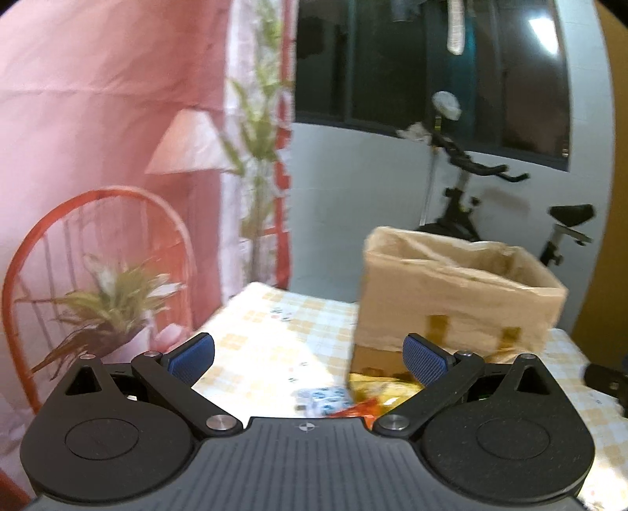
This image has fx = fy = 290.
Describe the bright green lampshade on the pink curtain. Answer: The lampshade on the pink curtain is not green; it is pale pinkish-white.
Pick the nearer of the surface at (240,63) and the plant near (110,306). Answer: plant near (110,306)
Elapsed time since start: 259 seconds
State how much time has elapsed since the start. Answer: 259 seconds have elapsed since the start.
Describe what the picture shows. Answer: A black two-fingered gripper faces a table with a checked cloth, an open box and some shiny packets, with an exercise bike under a dark window and a pink printed curtain behind.
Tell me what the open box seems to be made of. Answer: Brown cardboard
